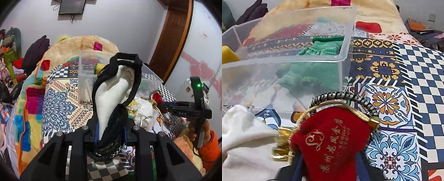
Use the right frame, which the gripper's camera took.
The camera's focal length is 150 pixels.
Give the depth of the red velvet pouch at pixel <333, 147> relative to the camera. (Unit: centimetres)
10.7 cm.

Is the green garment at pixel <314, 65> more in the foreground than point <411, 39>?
Yep

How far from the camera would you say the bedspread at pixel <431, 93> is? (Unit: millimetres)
The depth is 171 mm.

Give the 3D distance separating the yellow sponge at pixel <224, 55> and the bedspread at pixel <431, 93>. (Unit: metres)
Approximately 0.299 m.

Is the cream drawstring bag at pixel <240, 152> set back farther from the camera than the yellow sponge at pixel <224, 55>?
Nope

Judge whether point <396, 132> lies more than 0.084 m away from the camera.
Yep

